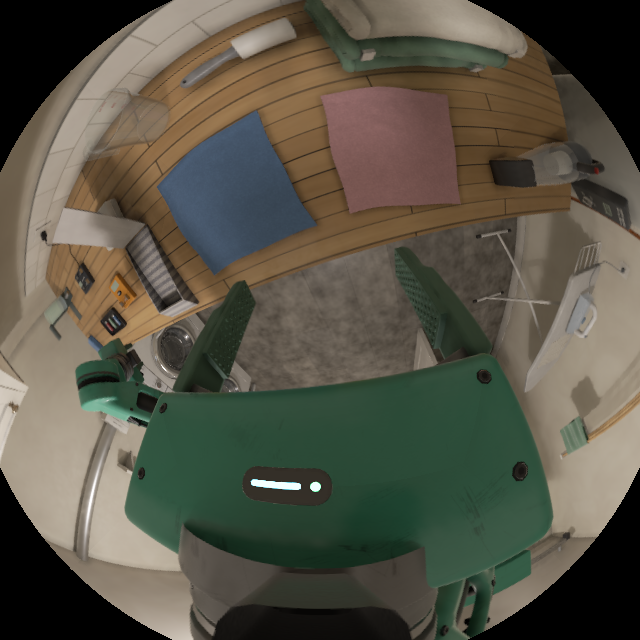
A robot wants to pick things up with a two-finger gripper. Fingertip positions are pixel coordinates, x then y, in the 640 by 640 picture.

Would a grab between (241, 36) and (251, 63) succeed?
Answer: Yes

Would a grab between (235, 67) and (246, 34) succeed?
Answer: Yes

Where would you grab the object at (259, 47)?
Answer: [[229, 42], [250, 65]]

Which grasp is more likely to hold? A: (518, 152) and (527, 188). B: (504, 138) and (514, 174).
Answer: A

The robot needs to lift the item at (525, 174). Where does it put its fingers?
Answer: [[514, 153], [522, 190]]

